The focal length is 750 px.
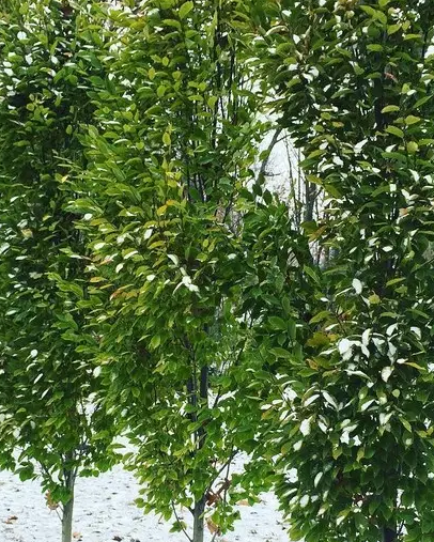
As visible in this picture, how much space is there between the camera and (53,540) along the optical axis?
7.93 m

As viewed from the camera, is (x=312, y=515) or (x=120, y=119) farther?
(x=120, y=119)

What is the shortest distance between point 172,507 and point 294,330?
5.72 ft

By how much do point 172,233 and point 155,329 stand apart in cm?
56

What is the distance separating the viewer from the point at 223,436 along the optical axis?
441 cm

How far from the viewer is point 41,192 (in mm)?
5474

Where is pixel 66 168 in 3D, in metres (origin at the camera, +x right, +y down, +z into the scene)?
(-1.09, -0.74, 5.49)

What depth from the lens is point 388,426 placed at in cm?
317

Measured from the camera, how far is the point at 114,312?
14.5ft

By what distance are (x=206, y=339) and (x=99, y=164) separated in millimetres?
1216

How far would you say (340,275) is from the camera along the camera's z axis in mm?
3669

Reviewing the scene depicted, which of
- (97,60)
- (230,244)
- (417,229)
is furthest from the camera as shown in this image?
(97,60)

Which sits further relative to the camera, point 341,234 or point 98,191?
point 98,191

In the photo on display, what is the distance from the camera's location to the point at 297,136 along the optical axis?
3.82 meters

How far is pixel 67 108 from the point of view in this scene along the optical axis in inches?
220

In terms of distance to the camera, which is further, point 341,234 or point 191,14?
point 191,14

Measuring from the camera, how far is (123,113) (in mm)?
4551

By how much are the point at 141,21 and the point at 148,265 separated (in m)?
1.45

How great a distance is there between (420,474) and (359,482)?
273 millimetres

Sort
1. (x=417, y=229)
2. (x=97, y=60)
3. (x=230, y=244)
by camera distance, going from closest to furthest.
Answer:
(x=417, y=229), (x=230, y=244), (x=97, y=60)

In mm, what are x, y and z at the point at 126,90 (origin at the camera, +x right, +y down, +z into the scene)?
(-568, -1124, 4778)

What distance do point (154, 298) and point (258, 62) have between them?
1.35 metres

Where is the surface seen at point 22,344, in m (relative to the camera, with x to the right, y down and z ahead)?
(-1.43, 0.54, 5.44)
